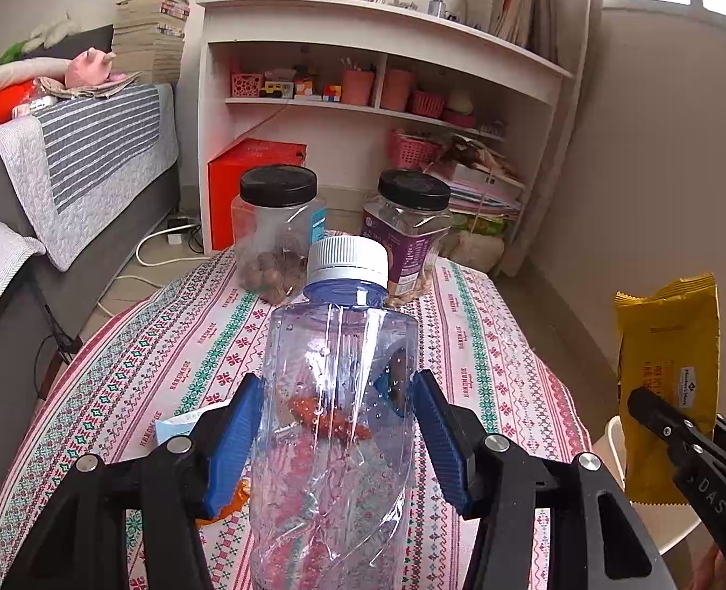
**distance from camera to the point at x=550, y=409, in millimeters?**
352

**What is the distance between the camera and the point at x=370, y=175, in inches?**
49.6

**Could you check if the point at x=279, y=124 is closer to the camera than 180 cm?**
yes

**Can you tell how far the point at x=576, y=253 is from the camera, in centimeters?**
86.9

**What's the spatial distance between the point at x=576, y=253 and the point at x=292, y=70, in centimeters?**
105.7

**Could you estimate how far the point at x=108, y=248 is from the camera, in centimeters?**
65.5

